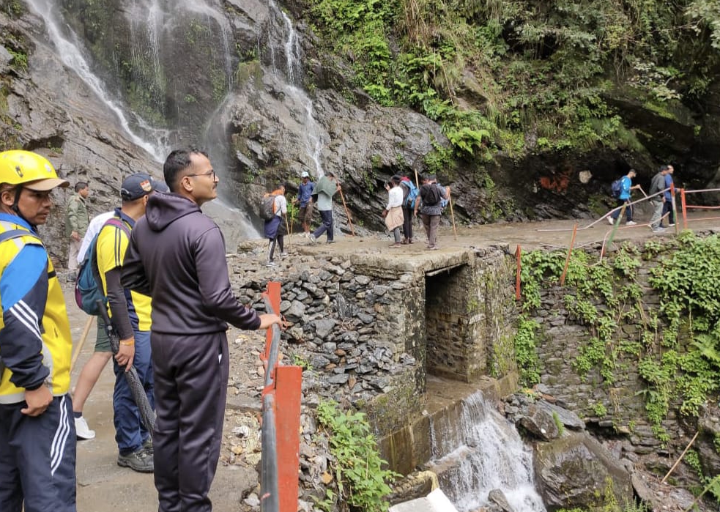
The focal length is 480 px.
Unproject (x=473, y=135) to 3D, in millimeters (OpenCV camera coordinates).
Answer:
(3073, -3277, 13144)

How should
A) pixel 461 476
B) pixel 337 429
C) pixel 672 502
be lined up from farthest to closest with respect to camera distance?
pixel 672 502 → pixel 461 476 → pixel 337 429

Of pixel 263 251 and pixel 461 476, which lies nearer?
pixel 461 476

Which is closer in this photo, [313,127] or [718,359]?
[718,359]

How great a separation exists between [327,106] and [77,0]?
8222 mm

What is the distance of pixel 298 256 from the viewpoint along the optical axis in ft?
30.0

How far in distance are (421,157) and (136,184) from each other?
1081cm

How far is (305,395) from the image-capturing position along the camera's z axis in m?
5.55

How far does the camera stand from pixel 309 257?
350 inches

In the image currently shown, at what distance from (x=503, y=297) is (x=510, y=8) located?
9.22 metres

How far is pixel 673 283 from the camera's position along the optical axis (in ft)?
31.5

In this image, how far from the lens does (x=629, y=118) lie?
1335 centimetres

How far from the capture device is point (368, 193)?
528 inches

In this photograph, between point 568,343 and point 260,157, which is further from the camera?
point 260,157

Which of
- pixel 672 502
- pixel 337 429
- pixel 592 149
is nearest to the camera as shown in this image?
pixel 337 429

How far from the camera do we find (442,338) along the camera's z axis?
8.85m

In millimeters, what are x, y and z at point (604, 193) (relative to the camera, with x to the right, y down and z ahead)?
(7073, -1823, 14095)

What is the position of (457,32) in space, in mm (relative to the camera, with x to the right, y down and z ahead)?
(2905, -6675, 14503)

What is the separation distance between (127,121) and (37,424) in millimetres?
13677

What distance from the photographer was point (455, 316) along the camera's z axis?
862 centimetres

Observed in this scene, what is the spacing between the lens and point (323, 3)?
15660mm

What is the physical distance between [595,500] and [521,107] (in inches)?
407

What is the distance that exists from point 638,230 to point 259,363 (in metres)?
9.32
